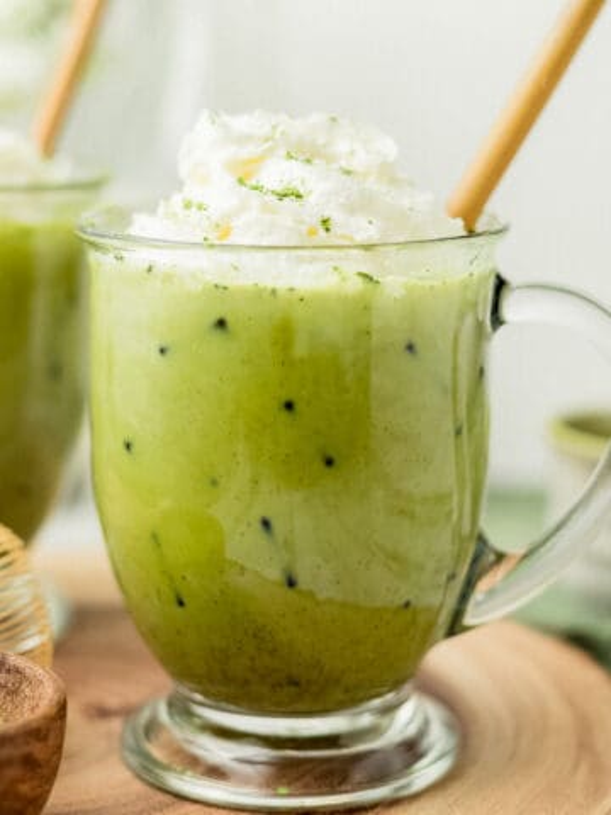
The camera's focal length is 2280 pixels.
What's the camera's distance to the whipped cream swirl near (291, 185)? In centimetres, please. Reply in plain English. Depth: 48 cm.
Depth difference? the surface at (84, 610) vs. the green drink near (291, 455). In centimetres, please. Reply in plain English. Around 14 cm, I think.
Work out how far the surface at (17, 207) is from the camera's viewpoint. In centimetres, please. Reply in plain English. I'd estimate 56 cm.
